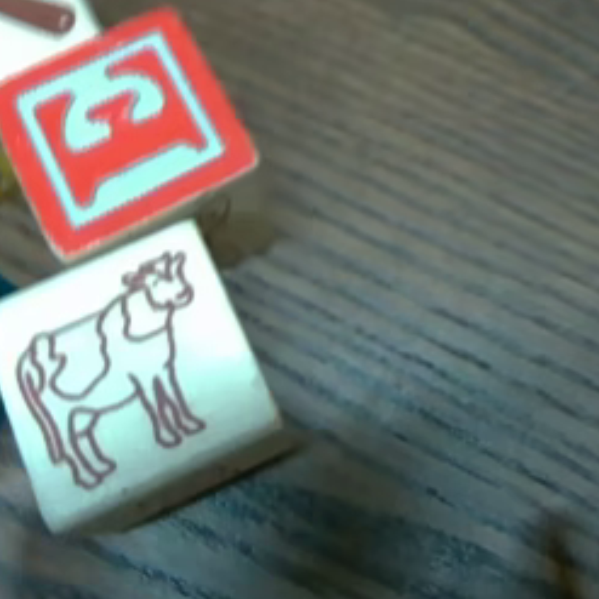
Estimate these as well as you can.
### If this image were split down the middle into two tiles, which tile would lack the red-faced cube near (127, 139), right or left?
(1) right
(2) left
(1) right

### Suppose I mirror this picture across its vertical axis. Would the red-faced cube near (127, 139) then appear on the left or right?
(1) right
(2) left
(1) right

